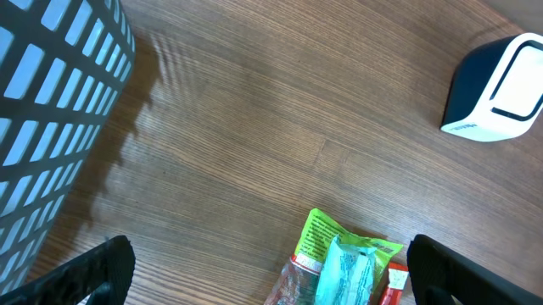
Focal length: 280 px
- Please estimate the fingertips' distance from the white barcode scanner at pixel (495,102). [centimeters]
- ~36.1 cm.
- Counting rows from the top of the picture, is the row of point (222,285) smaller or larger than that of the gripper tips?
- Larger.
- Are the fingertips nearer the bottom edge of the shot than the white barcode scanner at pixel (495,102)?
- Yes.
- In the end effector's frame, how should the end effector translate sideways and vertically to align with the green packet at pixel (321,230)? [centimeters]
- 5.9 cm right, then 15.9 cm down.
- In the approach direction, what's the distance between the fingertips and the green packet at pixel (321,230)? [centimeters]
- ~18.9 cm.
